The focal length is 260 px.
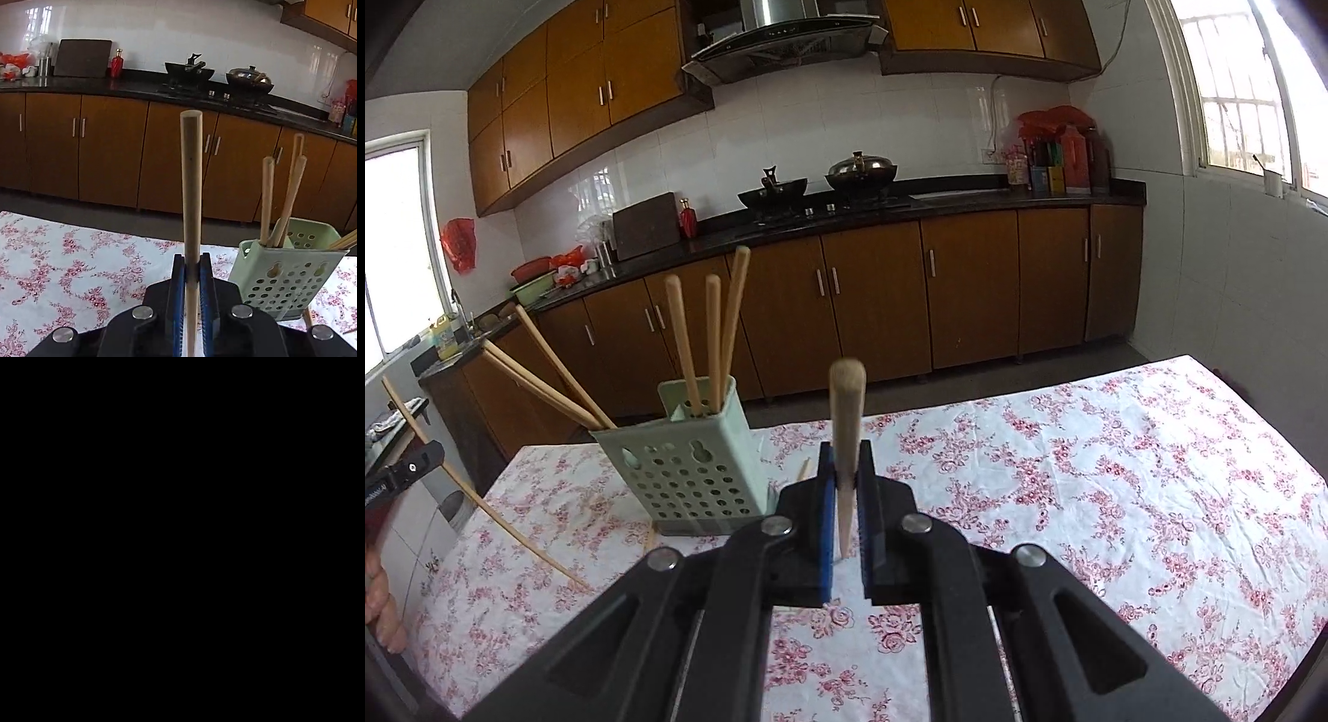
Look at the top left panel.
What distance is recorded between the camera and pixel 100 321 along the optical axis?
284 millimetres

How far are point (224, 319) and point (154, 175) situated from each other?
146.3cm

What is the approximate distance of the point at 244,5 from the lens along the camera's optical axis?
5.227 feet

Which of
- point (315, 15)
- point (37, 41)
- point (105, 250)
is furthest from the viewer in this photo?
point (37, 41)

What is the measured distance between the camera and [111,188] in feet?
5.107

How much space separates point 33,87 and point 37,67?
0.559m

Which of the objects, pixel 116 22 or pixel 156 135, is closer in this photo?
pixel 156 135

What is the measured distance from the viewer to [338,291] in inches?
15.11

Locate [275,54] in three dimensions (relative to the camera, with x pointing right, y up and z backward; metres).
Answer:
(0.736, 0.974, -1.743)

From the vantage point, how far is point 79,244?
0.404 m

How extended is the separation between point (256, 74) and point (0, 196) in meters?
1.905

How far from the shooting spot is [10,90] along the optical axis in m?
1.274

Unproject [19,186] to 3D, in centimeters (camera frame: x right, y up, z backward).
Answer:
(-109.7, -3.2, -154.1)

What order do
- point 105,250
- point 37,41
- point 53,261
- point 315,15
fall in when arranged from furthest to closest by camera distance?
1. point 37,41
2. point 315,15
3. point 105,250
4. point 53,261

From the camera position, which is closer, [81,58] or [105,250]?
[105,250]

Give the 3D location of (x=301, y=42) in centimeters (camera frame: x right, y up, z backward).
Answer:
(95.2, 111.0, -169.0)

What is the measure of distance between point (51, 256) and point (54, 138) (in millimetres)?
1229

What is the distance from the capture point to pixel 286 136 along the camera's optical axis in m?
1.427

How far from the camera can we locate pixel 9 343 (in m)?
0.211

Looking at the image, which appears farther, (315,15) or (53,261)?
(315,15)

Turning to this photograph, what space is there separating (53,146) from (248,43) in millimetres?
1536

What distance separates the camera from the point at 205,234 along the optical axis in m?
1.579

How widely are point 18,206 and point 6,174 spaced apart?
251 mm
